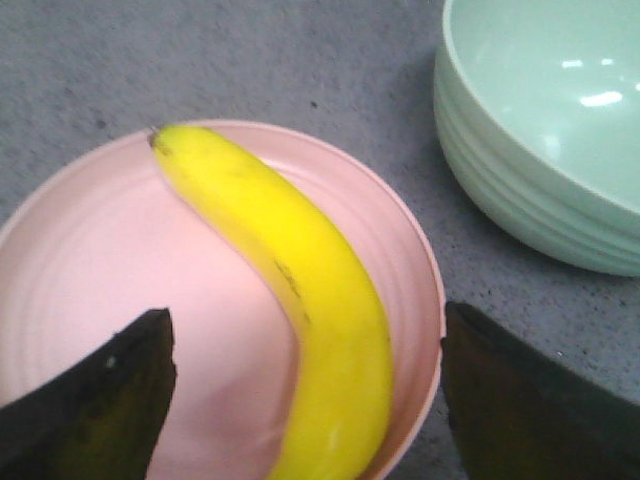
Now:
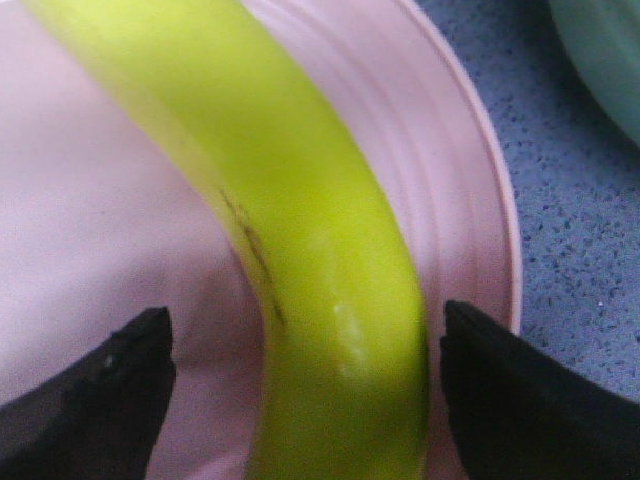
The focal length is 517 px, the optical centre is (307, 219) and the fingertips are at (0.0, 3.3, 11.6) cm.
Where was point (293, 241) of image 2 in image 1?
[313, 274]
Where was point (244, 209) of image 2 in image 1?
[287, 267]
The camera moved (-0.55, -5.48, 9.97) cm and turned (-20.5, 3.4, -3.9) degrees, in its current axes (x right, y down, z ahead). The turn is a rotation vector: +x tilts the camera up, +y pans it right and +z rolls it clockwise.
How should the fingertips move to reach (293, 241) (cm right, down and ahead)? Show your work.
Match in image 1: (313, 274)
Lens distortion: small
Without the rotation = (313, 274) rotated by (20.5, -3.4, 3.9) degrees = (284, 85)
Parallax in y = 85 − 241 = -156 px
Pixels from centre = 85 − 219 = -134 px
Depth = (focal length × move down − pixels from centre × move ahead) / parallax = (517 × (-5.48) − (-134) × 9.97) / (-156) = (-2833.16 − (-1335.98)) / (-156) = -1497.18 / (-156) = 9.6 cm
Right of the camera = (x − centre x) × depth / focal length = (293 − 307) × 9.6 / 517 = -0.3 cm
Down from the camera = (y − centre y) × depth / focal length = (241 − 219) × 9.6 / 517 = 0.4 cm
From the fingertips = (right, down, depth) − fingertips = (-0.3, 0.4, 9.6) − (0.0, 3.3, 11.6) = (-0.3, -2.9, -2.0) cm
If I closed now, would that point be between the fingertips? no
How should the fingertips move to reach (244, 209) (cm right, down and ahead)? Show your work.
Match in image 1: (287, 267)
Lens distortion: small
Without the rotation = (287, 267) rotated by (20.5, -3.4, 3.9) degrees = (258, 76)
Parallax in y = 76 − 209 = -133 px
Pixels from centre = 76 − 219 = -143 px
Depth = (focal length × move down − pixels from centre × move ahead) / parallax = (517 × (-5.48) − (-143) × 9.97) / (-133) = (-2833.16 − (-1425.71)) / (-133) = -1407.45 / (-133) = 10.6 cm
Right of the camera = (x − centre x) × depth / focal length = (244 − 307) × 10.6 / 517 = -1.3 cm
Down from the camera = (y − centre y) × depth / focal length = (209 − 219) × 10.6 / 517 = -0.2 cm
From the fingertips = (right, down, depth) − fingertips = (-1.3, -0.2, 10.6) − (0.0, 3.3, 11.6) = (-1.3, -3.5, -1.0) cm
If I closed now, would that point be between the fingertips? no
